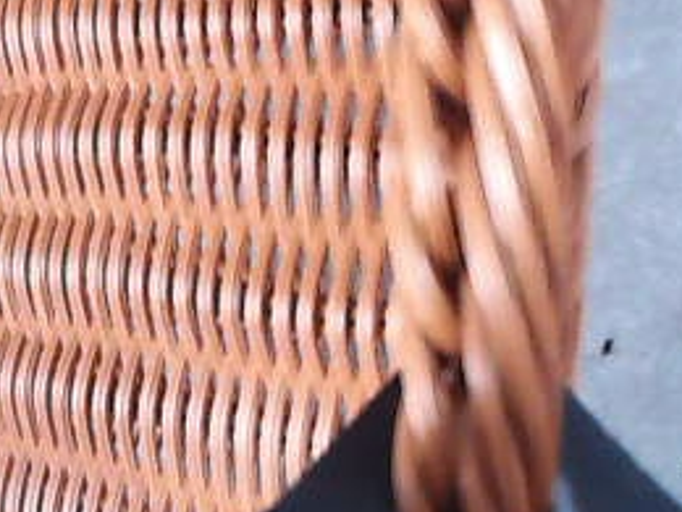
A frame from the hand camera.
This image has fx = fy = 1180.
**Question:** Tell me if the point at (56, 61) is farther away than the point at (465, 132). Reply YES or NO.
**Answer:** YES

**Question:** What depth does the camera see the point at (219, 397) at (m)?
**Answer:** About 0.217 meters

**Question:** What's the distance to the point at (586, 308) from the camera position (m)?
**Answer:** About 0.286 meters

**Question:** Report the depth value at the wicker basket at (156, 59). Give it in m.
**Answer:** About 0.230 meters

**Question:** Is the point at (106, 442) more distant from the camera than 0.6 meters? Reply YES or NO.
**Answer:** NO

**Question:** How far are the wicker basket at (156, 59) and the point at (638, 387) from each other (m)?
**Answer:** About 0.136 meters

